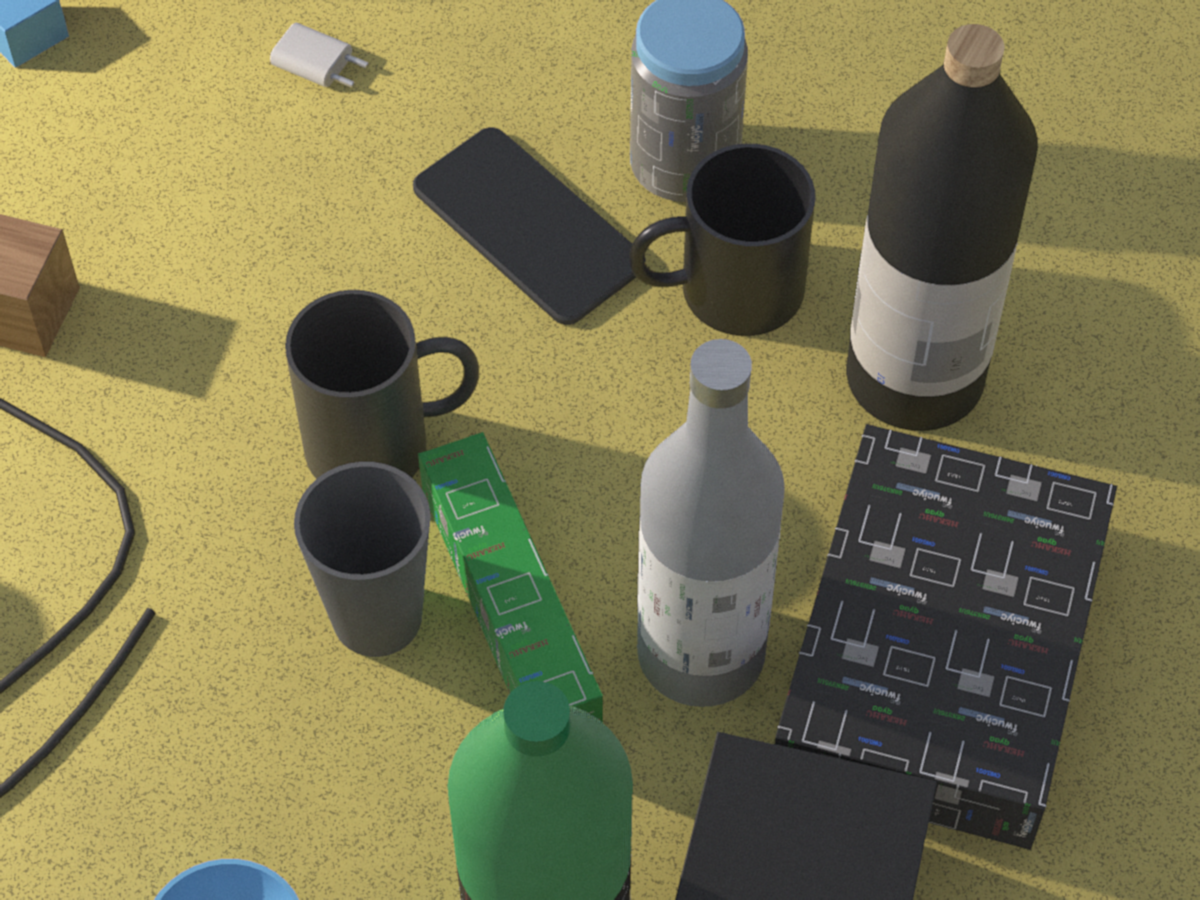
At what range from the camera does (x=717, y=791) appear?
1389 millimetres

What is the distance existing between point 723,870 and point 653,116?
1.675 feet

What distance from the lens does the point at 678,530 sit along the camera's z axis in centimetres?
135.2

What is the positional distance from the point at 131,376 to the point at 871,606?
49.4 cm

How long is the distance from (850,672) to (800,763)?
0.267 feet

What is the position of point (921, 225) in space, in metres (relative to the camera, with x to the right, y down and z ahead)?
(0.178, -0.125, 1.439)

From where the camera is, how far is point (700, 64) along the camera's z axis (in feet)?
5.233

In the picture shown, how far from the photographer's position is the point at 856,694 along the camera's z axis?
4.760 feet

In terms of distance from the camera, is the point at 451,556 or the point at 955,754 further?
the point at 451,556

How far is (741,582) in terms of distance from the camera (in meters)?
1.391

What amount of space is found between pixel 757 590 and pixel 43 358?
511 millimetres

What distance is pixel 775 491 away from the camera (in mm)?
1359

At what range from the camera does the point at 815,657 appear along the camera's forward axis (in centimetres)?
146.3

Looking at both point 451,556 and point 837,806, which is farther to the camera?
point 451,556

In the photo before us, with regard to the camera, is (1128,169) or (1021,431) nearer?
(1021,431)

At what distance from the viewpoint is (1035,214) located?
66.92 inches

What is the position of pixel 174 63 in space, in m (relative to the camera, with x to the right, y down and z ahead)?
(-0.290, -0.264, 1.769)
